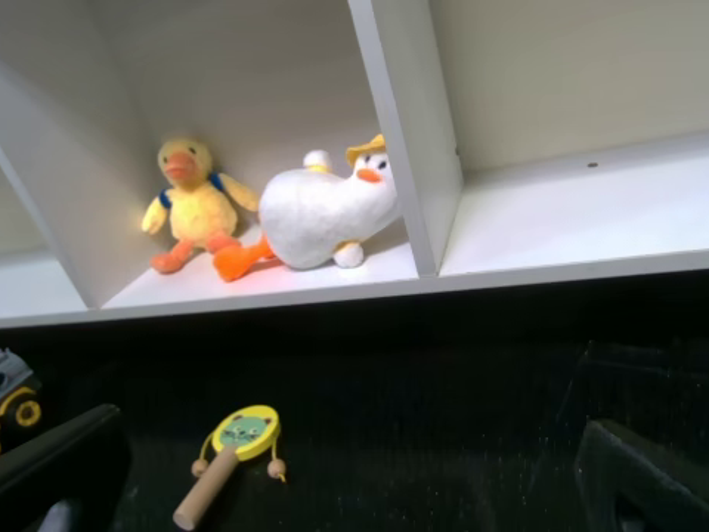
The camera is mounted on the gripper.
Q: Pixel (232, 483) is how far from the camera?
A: ~0.324 m
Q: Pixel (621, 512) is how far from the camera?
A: ~0.083 m
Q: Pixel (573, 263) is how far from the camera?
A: ~0.288 m
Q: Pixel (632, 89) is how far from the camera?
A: ~0.406 m
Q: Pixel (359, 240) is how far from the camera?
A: ~0.363 m
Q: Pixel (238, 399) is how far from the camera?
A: ~0.407 m
